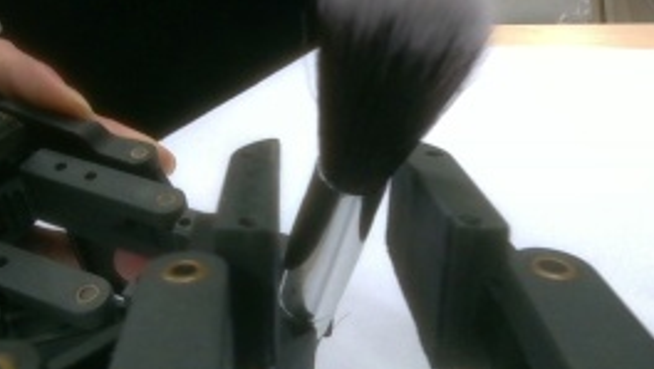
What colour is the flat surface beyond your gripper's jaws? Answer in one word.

White

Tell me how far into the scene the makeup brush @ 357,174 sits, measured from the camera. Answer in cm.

Depth: 7.0 centimeters.

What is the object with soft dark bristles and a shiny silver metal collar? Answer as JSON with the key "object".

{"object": "makeup brush"}

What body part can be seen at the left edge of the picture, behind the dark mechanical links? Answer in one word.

Hand

